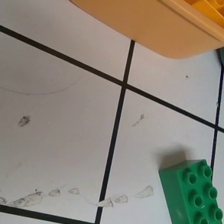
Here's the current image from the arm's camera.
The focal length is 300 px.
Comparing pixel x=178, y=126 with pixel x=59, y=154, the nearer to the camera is pixel x=59, y=154.
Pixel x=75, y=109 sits 20 centimeters from the camera.
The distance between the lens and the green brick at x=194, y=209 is 21 centimeters.
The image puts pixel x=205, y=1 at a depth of 21 centimeters.
